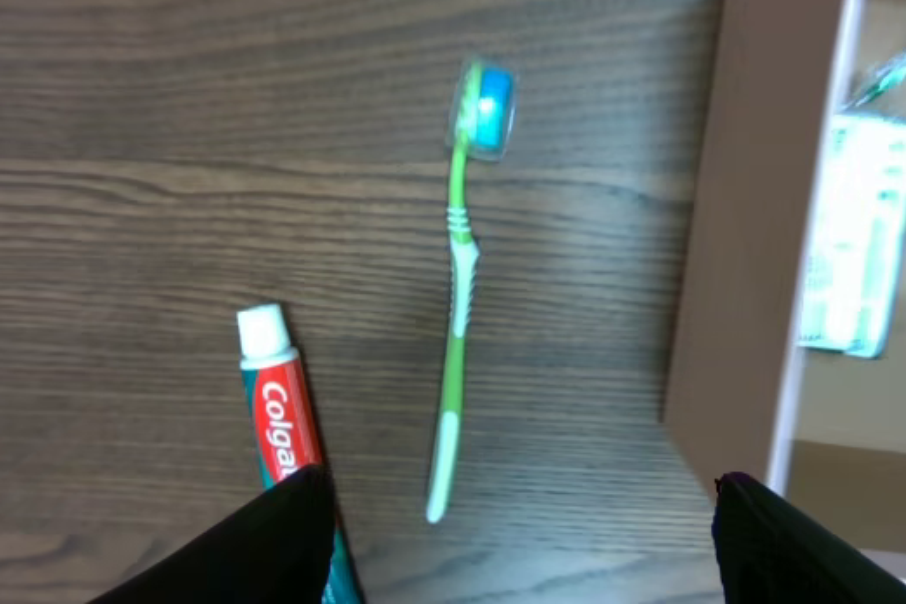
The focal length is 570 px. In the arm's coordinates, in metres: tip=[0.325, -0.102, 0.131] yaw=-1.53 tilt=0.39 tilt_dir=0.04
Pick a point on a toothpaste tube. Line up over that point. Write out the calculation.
Toothpaste tube: at (289, 444)
Where the gripper would land: (525, 349)
Error right in the picture: about -0.094 m
Error up in the picture: about -0.035 m
Picture right, in the arm's axes = (cos(yaw), sin(yaw)) = (cos(-1.53), sin(-1.53)) = (0.041, -0.999)
Picture up, in the arm's axes = (-sin(yaw), cos(yaw)) = (0.999, 0.041)
Move = error right * picture right + error up * picture up = -0.094 * (0.041, -0.999) + (-0.035) * (0.999, 0.041) = (-0.039, 0.092) m
Goal = tip + move = (0.325, -0.102) + (-0.039, 0.092) = (0.286, -0.010) m
Length of the move = sqrt((-0.039)^2 + 0.092^2) = 0.100 m
Lined up already (within 0.02 m)? 0.100 >= 0.02, so no
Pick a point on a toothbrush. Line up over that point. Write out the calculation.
Toothbrush: at (486, 107)
Where the gripper would land: (525, 349)
Error right in the picture: about -0.016 m
Error up in the picture: about 0.097 m
Picture right, in the arm's axes = (cos(yaw), sin(yaw)) = (cos(-1.53), sin(-1.53)) = (0.041, -0.999)
Picture up, in the arm's axes = (-sin(yaw), cos(yaw)) = (0.999, 0.041)
Move = error right * picture right + error up * picture up = -0.016 * (0.041, -0.999) + 0.097 * (0.999, 0.041) = (0.096, 0.020) m
Goal = tip + move = (0.325, -0.102) + (0.096, 0.020) = (0.421, -0.082) m
Length of the move = sqrt(0.096^2 + 0.020^2) = 0.098 m
Lined up already (within 0.02 m)? 0.098 >= 0.02, so no
